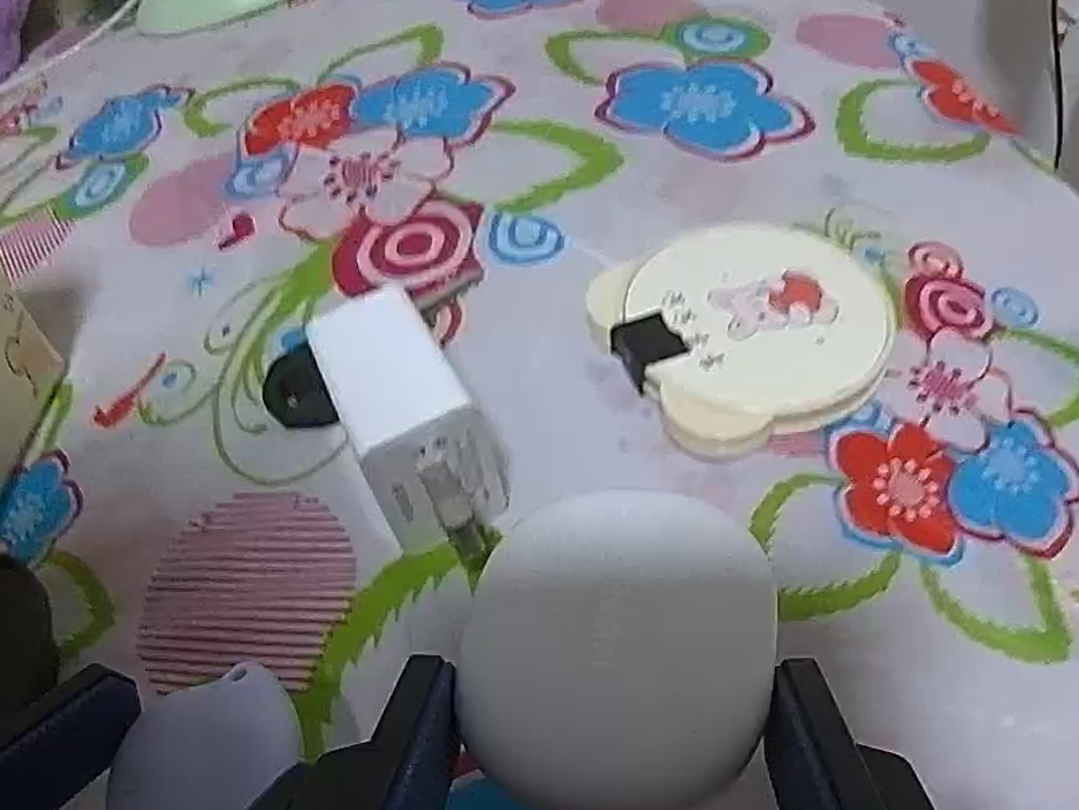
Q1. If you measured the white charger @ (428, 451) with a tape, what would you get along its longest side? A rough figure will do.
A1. It's 6 centimetres long.

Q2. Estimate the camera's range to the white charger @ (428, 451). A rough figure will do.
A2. 16 centimetres, roughly.

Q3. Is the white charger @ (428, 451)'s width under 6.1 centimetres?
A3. Yes.

